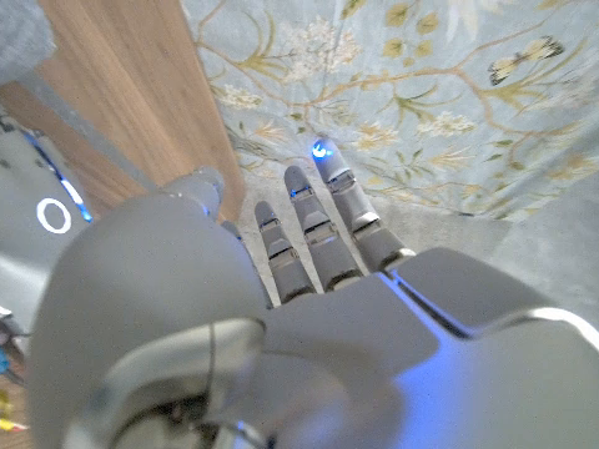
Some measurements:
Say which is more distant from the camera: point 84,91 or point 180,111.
point 180,111
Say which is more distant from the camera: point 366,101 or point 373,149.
point 373,149
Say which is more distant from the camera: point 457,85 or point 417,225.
point 417,225
